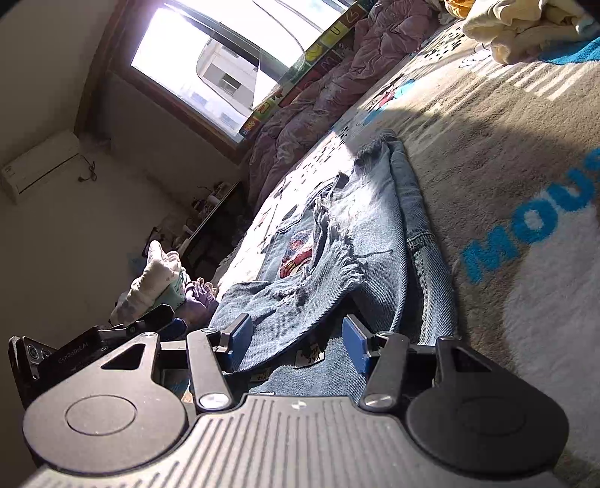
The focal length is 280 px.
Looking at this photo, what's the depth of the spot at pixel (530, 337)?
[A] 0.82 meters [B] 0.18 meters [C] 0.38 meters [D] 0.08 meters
[D]
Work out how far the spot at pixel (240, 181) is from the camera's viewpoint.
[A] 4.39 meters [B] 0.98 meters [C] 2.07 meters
[C]
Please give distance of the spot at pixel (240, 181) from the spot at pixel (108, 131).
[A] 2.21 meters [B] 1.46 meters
[B]
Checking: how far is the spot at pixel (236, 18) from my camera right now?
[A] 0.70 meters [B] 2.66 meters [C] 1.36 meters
[C]
